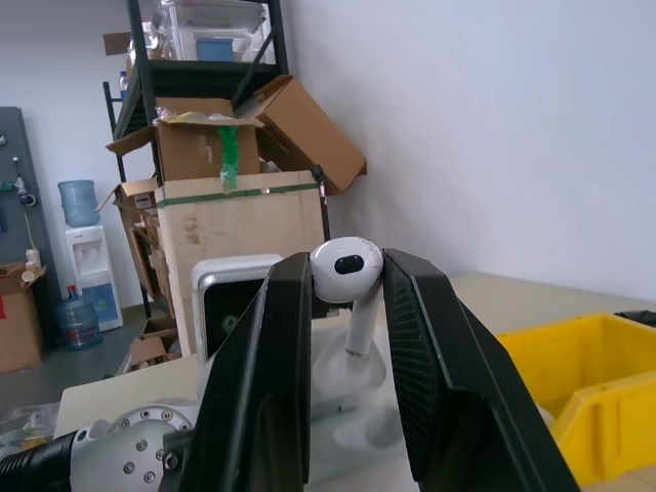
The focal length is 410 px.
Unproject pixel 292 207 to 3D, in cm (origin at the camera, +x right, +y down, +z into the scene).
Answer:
(-8.2, -9.9, 108.8)

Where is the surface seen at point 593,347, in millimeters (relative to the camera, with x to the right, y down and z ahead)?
(295, 113, 436)

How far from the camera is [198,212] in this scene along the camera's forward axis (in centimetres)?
96.3

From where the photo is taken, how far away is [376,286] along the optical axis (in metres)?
0.099

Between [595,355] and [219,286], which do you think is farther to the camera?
[595,355]

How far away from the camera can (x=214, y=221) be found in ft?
3.223

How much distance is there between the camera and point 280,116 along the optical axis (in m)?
1.029

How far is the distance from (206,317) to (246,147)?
0.921 m

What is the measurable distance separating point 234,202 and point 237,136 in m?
0.172

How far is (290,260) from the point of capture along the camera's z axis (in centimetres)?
9.2

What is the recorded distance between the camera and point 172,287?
3.236 ft

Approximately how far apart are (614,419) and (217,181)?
87.7cm

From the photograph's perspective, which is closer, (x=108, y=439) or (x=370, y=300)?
(x=370, y=300)

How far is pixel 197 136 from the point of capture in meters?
0.989

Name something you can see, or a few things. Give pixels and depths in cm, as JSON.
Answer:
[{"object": "single earbud", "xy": [345, 275], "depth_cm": 9.5}]

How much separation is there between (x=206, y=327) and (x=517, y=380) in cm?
14.5

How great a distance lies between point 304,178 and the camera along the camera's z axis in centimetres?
109.8

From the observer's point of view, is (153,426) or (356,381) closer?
(356,381)
